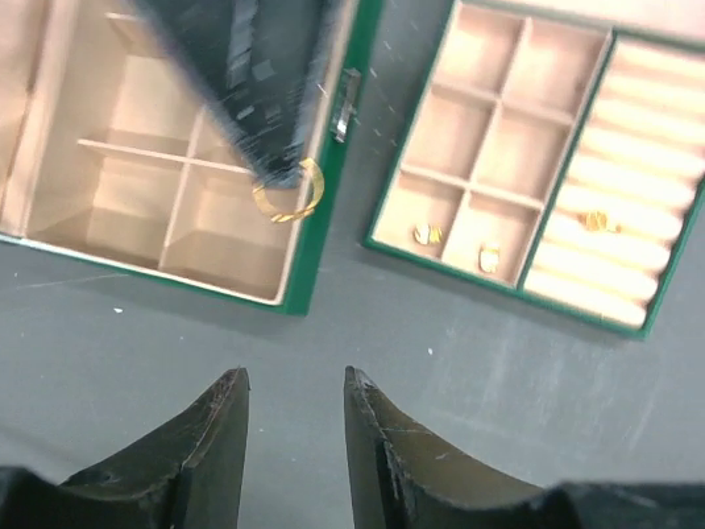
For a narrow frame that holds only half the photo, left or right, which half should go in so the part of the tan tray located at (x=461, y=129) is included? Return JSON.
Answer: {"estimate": "right"}
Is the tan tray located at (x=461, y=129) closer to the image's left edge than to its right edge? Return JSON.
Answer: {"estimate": "no"}
